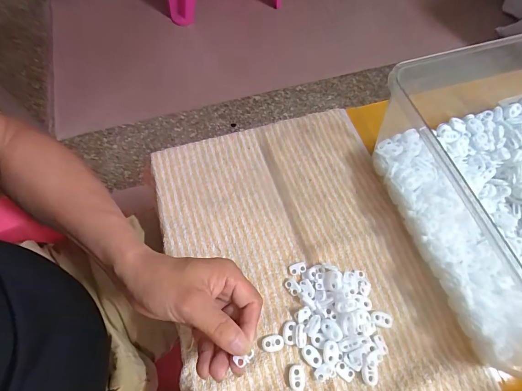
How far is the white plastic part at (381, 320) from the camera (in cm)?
32.7
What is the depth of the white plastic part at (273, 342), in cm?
31.6
